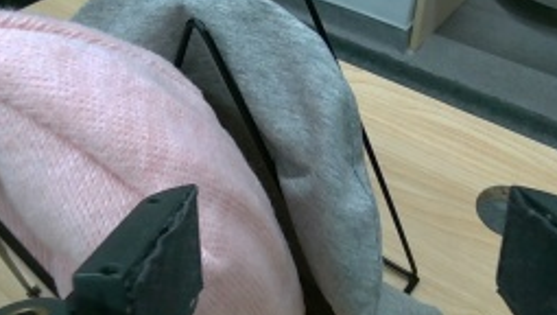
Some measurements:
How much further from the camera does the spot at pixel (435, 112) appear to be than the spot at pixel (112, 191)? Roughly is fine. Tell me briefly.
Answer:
Looks like 29 cm.
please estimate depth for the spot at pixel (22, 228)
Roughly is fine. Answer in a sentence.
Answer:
Its depth is about 14 cm.
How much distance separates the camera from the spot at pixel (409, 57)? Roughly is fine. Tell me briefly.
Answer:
Estimated at 148 cm.
